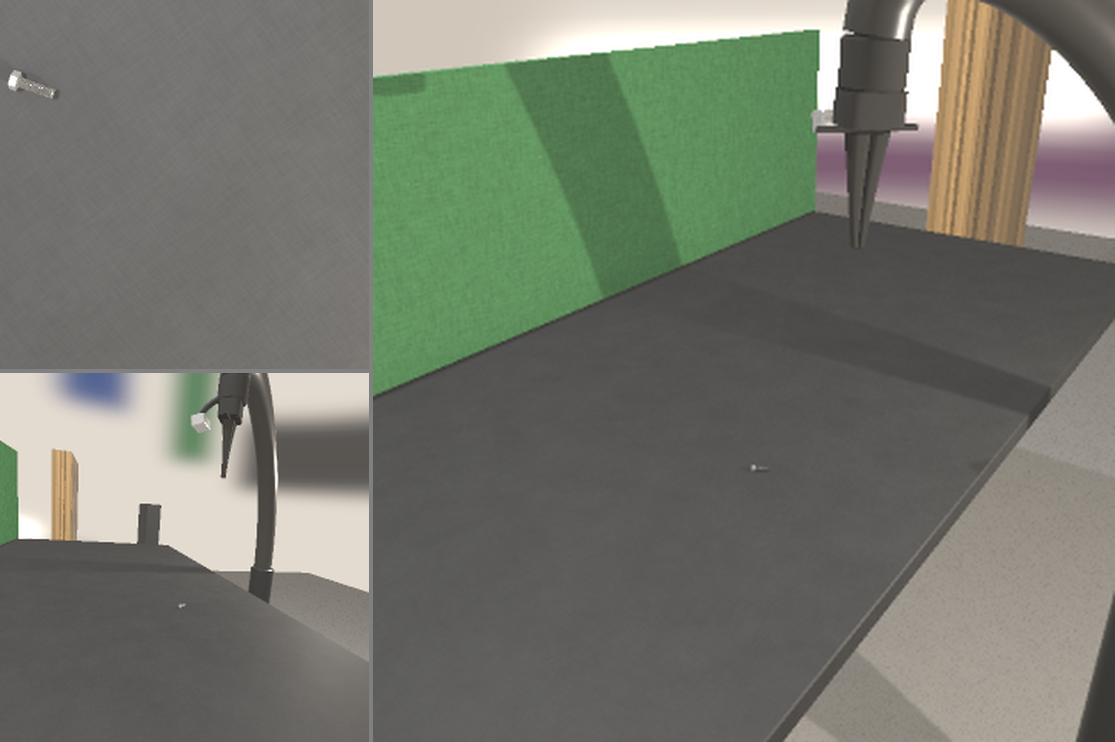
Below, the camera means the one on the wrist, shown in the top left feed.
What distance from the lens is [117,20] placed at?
40.5 centimetres

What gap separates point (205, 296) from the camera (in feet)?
1.395

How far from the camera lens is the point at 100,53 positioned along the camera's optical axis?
40.9 centimetres

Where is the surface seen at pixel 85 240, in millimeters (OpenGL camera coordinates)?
(-47, -27, -425)

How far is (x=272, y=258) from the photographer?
0.419m

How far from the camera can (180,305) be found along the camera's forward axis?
0.427 metres

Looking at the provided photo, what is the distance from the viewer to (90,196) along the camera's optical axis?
1.381ft

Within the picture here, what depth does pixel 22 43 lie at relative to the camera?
1.348 ft

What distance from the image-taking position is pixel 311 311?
422mm

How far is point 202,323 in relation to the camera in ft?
1.403
